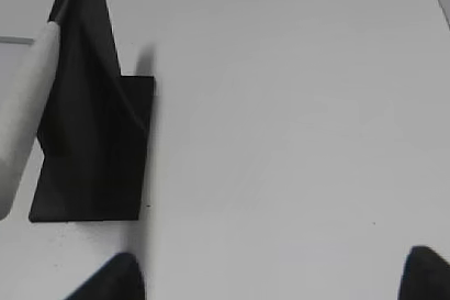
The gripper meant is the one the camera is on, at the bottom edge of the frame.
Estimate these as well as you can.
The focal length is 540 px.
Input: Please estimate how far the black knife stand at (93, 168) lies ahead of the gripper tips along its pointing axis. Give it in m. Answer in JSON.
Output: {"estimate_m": 0.264}
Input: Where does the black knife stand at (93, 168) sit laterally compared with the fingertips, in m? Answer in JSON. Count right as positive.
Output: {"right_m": -0.127}
